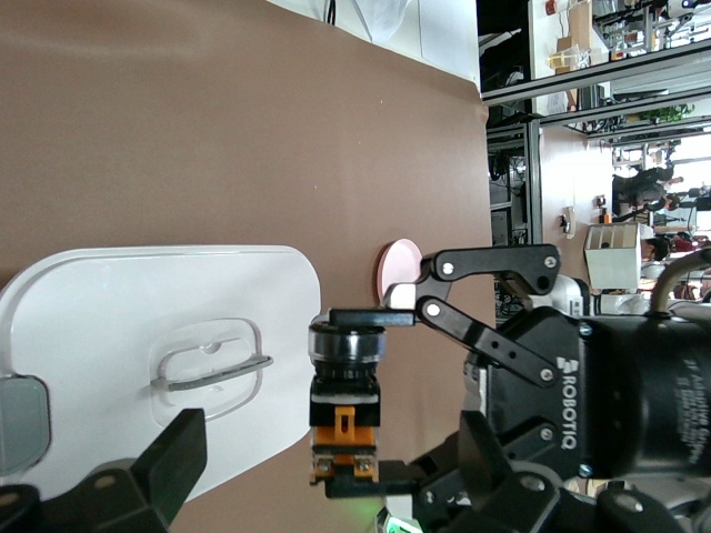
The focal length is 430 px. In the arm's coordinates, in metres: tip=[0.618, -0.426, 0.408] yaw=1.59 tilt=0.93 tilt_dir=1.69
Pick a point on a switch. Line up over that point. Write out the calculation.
Switch: pixel (346, 402)
Where the gripper would land: (332, 434)
Error right in the picture ≈ 0.002 m
Error up in the picture ≈ 0.013 m
Picture right, in the arm's axes = (cos(yaw), sin(yaw)) = (cos(1.59), sin(1.59)) = (-0.019, 1.000)
Picture up, in the arm's axes = (-sin(yaw), cos(yaw)) = (-1.000, -0.019)
Move = error right × picture right + error up × picture up = 0.002 × (-0.019, 1.000) + 0.013 × (-1.000, -0.019) = (-0.013, 0.002) m
Target = tip + move = (0.618, -0.426) + (-0.013, 0.002) = (0.605, -0.424) m
Length of the move = √((-0.013)² + 0.002²) = 0.013 m
Already lined up (within 0.02 m)? 0.013 < 0.02, so yes
